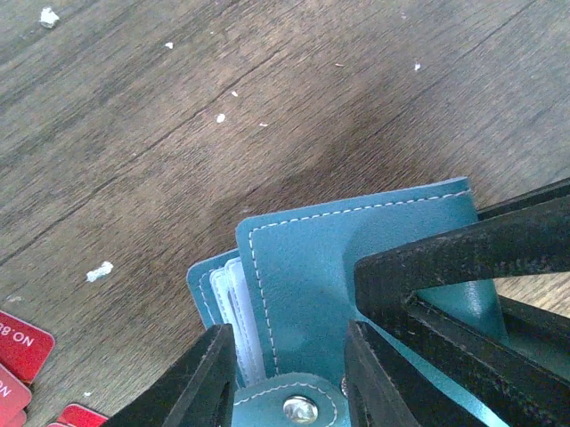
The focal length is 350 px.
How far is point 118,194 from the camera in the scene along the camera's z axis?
0.354 ft

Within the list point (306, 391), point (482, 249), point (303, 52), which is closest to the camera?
point (482, 249)

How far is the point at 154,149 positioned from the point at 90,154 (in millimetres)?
19

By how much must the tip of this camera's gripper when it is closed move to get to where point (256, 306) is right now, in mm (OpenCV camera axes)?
(-10, -9, 3)

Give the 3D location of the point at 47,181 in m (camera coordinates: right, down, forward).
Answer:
(-0.073, -0.011, 0.105)

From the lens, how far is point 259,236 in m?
0.097

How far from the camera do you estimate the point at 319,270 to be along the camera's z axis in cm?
9.6

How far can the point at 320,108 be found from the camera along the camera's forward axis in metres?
0.117

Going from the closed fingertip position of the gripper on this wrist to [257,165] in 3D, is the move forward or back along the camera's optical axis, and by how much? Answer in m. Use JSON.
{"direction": "forward", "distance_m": 0.019}

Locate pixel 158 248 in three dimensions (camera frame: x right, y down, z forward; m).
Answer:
(-0.041, 0.010, 0.110)

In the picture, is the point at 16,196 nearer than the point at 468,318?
No

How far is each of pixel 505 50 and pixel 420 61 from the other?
0.034m

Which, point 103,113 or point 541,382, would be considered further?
point 103,113

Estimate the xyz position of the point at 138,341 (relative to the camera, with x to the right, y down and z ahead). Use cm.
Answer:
(-4.8, 4.0, 11.0)

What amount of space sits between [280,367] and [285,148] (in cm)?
6.8

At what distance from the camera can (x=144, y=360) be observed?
11.1 centimetres

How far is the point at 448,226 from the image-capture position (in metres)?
0.083

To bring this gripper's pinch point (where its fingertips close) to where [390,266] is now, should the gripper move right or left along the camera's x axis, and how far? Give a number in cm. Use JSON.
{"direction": "right", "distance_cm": 2.4}

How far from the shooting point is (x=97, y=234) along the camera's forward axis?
10.7 centimetres

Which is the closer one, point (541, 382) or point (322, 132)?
point (541, 382)

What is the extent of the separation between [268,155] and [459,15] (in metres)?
0.085

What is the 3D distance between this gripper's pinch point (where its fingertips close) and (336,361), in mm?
14

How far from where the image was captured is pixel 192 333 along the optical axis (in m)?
0.113

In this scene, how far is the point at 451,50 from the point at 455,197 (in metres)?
0.072

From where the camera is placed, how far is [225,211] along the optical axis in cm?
11.3

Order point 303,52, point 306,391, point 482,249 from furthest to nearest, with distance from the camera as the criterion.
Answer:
point 303,52
point 306,391
point 482,249

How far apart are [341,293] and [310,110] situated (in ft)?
0.198
